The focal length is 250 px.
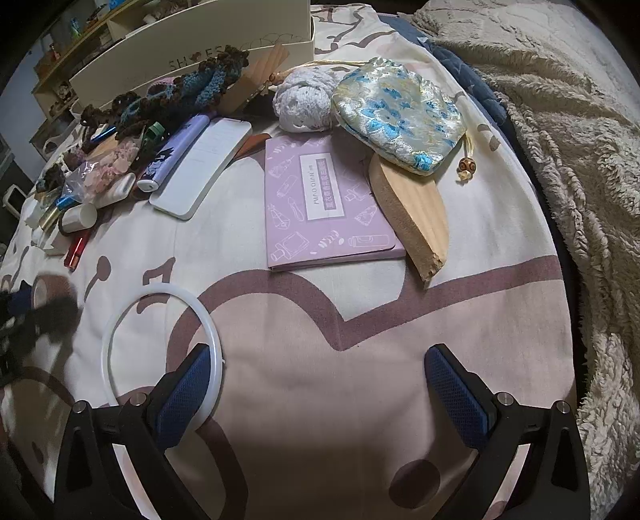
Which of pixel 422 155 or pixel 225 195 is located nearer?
pixel 422 155

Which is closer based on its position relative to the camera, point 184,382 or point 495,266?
point 184,382

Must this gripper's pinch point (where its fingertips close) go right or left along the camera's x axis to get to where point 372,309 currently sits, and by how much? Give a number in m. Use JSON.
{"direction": "right", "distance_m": 0.021}

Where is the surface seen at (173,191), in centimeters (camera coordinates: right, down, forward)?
(-9.3, -5.2, 12.8)

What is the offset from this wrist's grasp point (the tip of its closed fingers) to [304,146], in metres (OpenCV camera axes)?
(-0.012, -0.116, 0.009)

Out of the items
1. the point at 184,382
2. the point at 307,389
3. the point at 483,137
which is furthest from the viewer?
the point at 483,137

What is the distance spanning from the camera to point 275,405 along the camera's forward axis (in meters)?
0.092

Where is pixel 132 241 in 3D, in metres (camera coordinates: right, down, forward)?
(-0.123, -0.022, 0.124)

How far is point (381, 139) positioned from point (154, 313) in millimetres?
143

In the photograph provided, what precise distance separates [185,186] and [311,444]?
155 mm

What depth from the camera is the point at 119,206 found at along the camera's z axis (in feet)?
0.452

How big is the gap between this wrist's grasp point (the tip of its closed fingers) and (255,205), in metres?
0.084

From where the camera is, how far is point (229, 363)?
99 millimetres

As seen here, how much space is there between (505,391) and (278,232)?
136mm

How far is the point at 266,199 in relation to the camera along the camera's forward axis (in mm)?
126

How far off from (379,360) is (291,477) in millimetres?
66

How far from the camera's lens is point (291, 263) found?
0.365ft

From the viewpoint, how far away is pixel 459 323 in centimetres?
10.0

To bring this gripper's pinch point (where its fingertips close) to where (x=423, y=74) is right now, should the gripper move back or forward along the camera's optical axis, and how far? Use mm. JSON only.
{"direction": "forward", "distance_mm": 39}

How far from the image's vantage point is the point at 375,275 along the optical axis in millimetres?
113

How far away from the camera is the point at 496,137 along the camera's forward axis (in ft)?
0.372

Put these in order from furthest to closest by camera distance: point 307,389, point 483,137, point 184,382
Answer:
point 483,137, point 307,389, point 184,382

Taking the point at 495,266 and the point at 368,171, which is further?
the point at 368,171

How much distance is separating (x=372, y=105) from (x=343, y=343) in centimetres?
11.6

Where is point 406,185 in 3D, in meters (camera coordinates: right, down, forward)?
(0.040, -0.042, 0.106)

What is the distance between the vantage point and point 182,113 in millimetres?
127
